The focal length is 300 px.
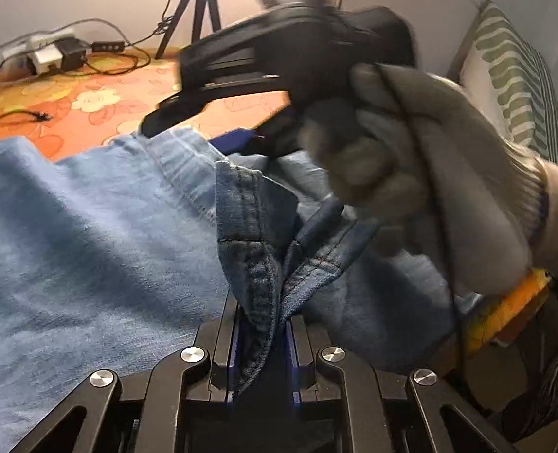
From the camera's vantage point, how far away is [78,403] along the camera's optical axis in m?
0.052

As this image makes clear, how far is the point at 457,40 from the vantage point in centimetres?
66.2

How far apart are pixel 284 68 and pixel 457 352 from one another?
0.205 metres

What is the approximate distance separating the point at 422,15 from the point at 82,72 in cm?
80.4

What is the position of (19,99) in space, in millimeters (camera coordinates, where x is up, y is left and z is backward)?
(179, 366, -274)

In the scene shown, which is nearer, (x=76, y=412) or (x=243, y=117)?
(x=76, y=412)

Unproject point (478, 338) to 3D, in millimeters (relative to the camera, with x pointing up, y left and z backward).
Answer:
(-85, -152, -178)

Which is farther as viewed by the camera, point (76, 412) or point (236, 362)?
point (236, 362)

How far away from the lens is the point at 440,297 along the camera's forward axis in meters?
0.182

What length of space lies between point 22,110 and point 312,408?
1.405ft

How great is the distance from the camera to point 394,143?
112 mm

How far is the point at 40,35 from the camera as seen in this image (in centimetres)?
30.8

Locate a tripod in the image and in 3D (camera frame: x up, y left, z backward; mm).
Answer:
(198, 11), at (375, 136, -409)

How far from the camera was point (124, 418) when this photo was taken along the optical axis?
0.060 metres

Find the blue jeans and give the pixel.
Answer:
(83, 247)

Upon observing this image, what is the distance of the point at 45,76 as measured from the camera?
33.1 centimetres

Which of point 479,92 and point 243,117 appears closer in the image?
point 243,117

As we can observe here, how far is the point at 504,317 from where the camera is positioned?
0.652 feet

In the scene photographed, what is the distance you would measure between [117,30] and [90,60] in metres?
0.089
